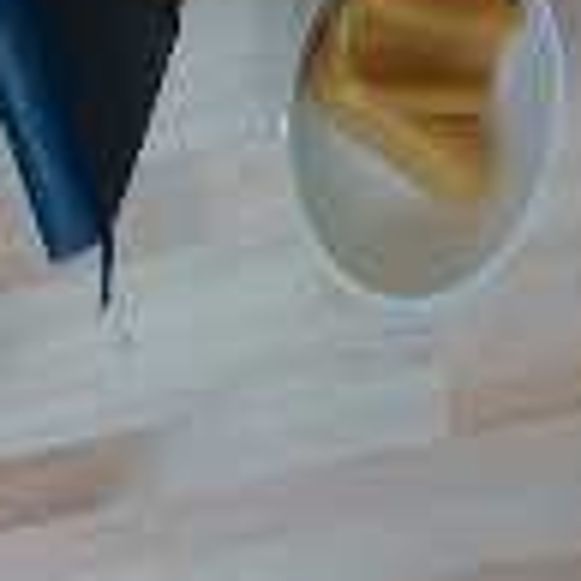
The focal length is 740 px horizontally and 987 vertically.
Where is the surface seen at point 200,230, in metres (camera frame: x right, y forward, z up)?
(-0.043, 0.350, 0.021)

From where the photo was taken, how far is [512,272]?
36.6cm

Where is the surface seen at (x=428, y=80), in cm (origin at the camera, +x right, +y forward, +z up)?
(5.4, 29.1, 6.2)

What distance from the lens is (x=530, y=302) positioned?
1.223 ft

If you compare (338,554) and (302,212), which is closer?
(302,212)

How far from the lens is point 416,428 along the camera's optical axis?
15.60 inches

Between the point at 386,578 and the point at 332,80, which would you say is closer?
the point at 332,80

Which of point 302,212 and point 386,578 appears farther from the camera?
point 386,578

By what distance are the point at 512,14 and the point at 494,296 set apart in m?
0.115

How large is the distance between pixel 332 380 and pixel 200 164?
0.109 metres

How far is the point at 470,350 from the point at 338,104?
0.453ft

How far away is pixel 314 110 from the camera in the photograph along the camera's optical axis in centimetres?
31.6

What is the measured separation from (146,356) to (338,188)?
4.80 inches

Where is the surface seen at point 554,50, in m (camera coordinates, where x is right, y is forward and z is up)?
(0.101, 0.287, 0.069)

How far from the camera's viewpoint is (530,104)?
1.000 feet

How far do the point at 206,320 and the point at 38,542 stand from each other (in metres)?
0.141

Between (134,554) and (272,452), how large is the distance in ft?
0.303

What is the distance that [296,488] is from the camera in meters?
0.404

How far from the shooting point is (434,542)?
420 millimetres

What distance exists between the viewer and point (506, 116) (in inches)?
12.43

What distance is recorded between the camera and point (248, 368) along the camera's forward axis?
37.8 centimetres
